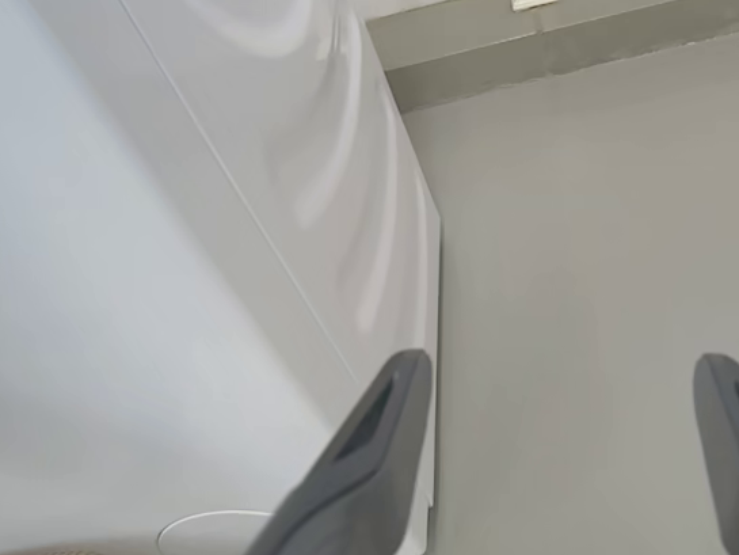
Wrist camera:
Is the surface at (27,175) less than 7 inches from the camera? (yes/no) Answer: No.
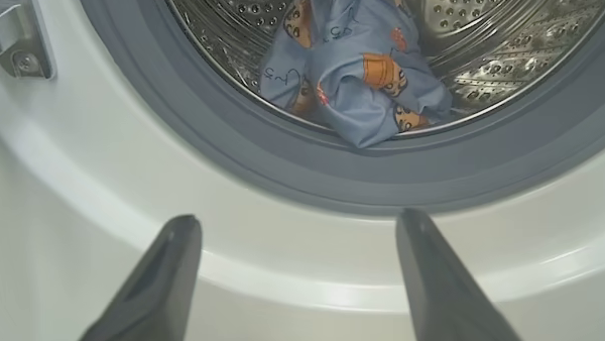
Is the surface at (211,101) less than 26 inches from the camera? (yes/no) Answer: Yes.
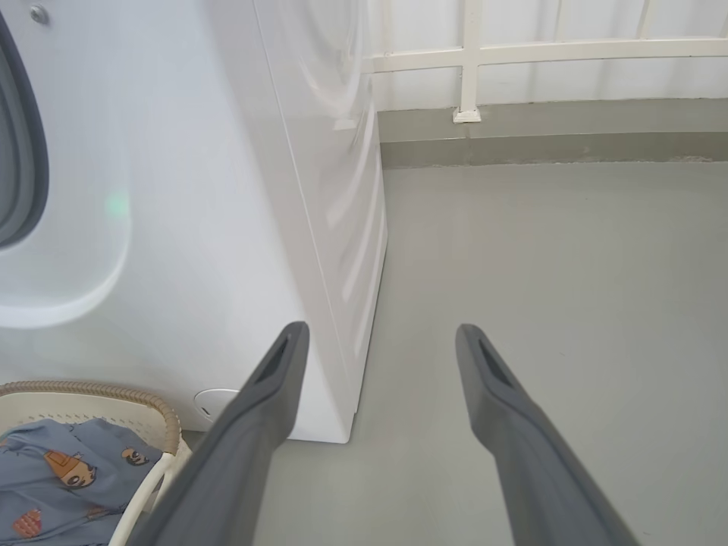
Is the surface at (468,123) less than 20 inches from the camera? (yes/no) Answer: No.
